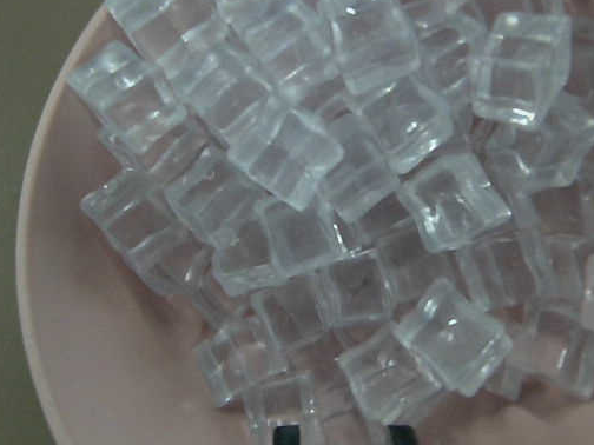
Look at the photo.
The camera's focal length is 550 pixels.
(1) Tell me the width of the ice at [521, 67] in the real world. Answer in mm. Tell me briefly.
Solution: The physical width of the ice at [521, 67] comes out to 26 millimeters.
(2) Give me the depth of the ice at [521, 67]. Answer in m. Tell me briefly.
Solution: Along the camera's viewing axis, the ice at [521, 67] is 0.150 meters out.
